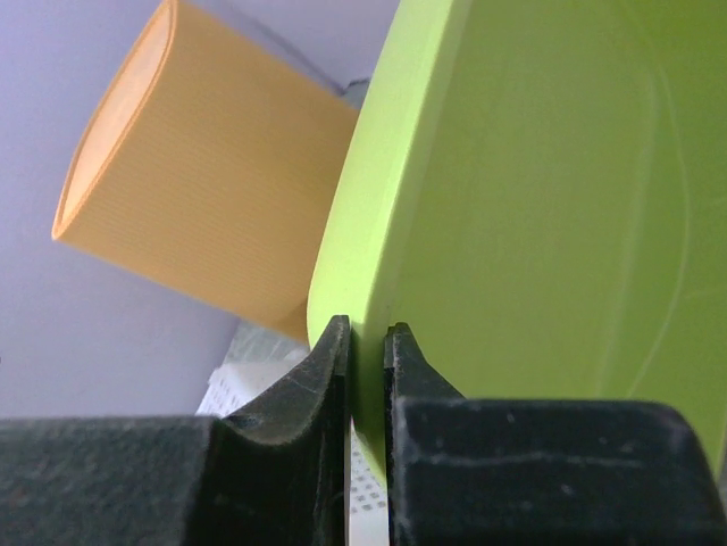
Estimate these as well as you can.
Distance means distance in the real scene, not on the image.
[request] Please determine how far apart the spot at (65, 85) and the spot at (36, 55) are.
[reply] Around 4.1 cm.
[request] How far do you reckon the spot at (124, 327) is from the spot at (21, 339)?
[reply] Around 11.7 cm, point to point.
[request] From where this photo was taken, how far away is the spot at (571, 27)?
[reply] 26.6 cm or so.
[request] how much further is the spot at (649, 44) than the spot at (475, 173) from the cam
[reply] 5.6 cm, approximately.
